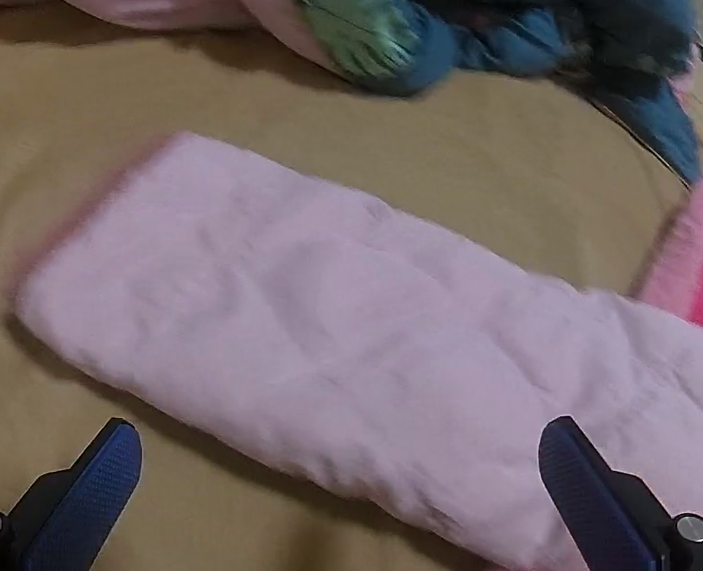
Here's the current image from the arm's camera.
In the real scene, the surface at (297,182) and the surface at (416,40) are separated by 7.7 inches, point to point.
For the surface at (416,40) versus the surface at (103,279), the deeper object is the surface at (416,40).
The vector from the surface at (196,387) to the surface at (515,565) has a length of 5.2 inches.
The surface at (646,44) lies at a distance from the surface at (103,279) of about 22.8 inches.
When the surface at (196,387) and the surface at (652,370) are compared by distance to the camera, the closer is the surface at (196,387).
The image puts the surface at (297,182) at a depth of 8.9 inches.
